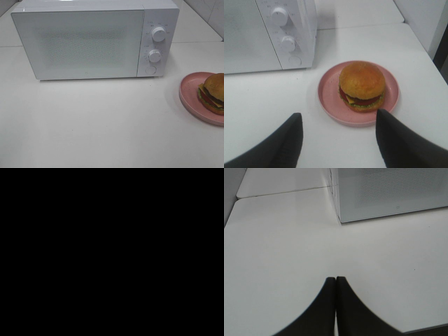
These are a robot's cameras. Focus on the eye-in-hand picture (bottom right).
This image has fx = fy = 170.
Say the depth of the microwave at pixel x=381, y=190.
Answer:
~0.450 m.
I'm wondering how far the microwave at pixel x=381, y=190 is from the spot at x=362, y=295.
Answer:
~0.266 m.
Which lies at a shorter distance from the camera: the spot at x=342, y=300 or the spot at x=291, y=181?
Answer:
The spot at x=342, y=300.
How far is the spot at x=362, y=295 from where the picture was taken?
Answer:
~0.378 m.
